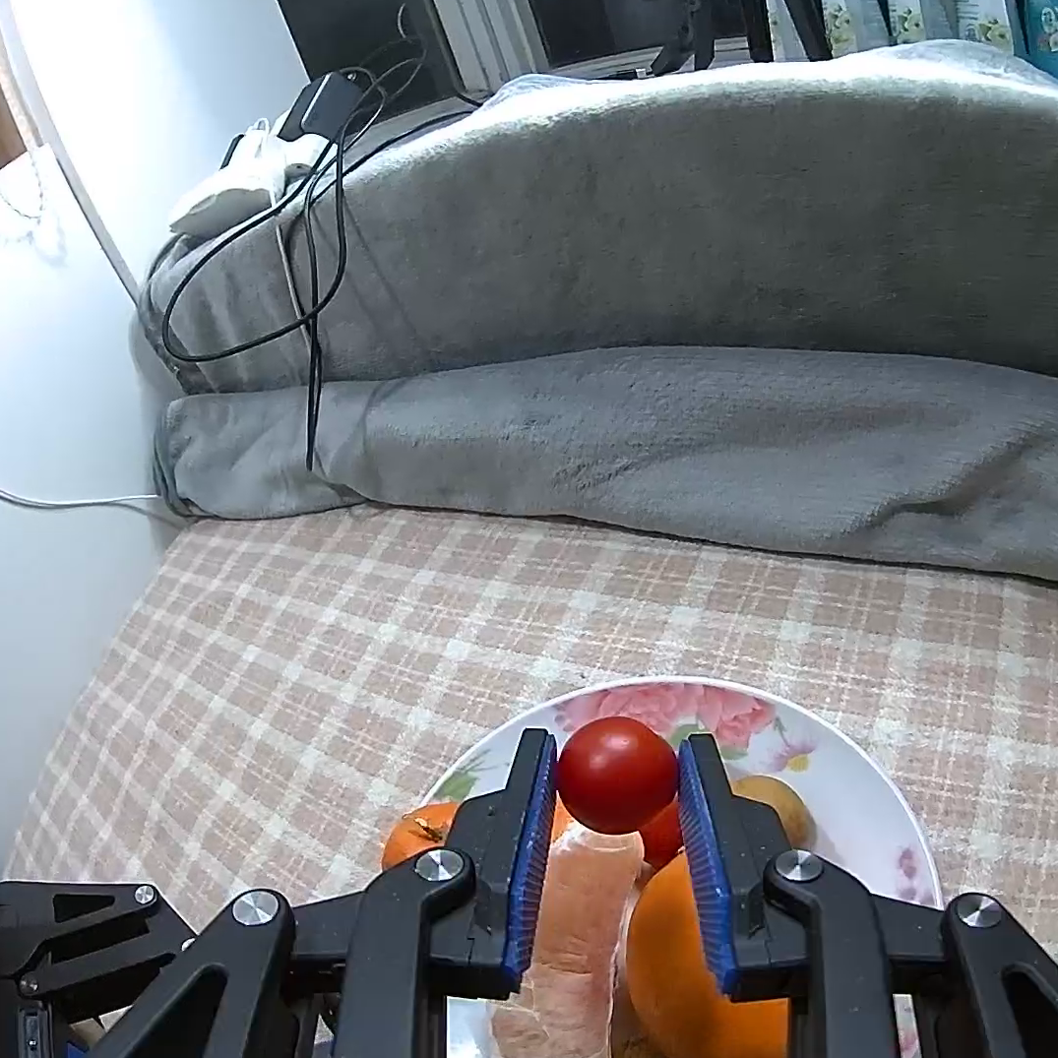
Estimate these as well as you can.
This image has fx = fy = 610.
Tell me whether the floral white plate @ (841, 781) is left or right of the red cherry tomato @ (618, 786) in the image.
Right
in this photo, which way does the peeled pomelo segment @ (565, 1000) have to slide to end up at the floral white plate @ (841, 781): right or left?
Right
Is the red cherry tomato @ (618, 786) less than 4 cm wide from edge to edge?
Yep
